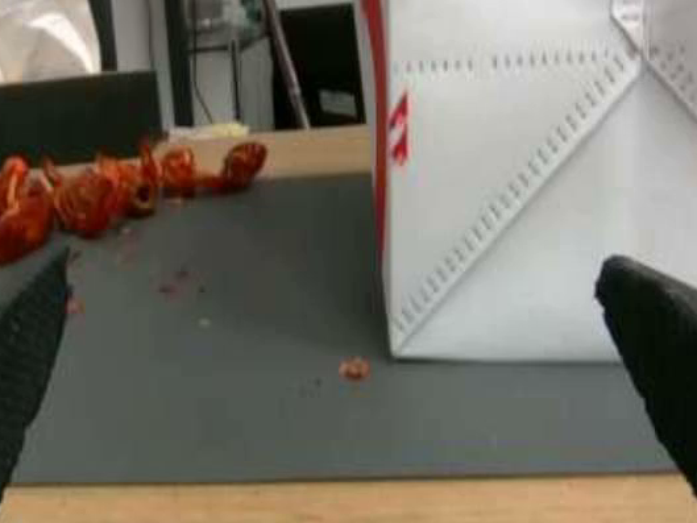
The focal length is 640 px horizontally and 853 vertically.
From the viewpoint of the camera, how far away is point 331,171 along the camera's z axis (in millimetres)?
603

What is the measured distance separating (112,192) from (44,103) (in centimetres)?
30.6

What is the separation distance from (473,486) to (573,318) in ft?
0.290

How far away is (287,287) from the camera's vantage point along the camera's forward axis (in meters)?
0.369

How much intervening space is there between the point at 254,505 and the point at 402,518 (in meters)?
0.048

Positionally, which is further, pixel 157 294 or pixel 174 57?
pixel 174 57

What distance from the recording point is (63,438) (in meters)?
0.250

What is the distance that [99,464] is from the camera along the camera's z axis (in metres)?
0.234

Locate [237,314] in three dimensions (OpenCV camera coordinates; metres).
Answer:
(-0.061, 0.022, 0.344)

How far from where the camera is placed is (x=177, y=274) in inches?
15.84

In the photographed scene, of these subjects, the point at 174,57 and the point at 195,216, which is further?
the point at 174,57

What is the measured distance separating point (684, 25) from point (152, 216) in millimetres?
397

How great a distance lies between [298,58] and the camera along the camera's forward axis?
9.495 feet

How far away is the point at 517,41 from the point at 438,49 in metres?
0.030

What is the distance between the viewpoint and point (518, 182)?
267 millimetres

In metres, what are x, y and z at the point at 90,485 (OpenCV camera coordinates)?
(-0.094, 0.061, 0.224)

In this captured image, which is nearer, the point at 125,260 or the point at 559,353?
the point at 559,353

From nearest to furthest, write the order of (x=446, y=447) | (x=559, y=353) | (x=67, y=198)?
(x=446, y=447), (x=559, y=353), (x=67, y=198)

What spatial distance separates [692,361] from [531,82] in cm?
17.3

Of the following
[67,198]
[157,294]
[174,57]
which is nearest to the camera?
[157,294]

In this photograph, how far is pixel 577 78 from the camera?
10.17 inches

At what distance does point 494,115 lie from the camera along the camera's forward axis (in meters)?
0.263

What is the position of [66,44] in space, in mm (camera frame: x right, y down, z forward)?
(-340, -197, 735)
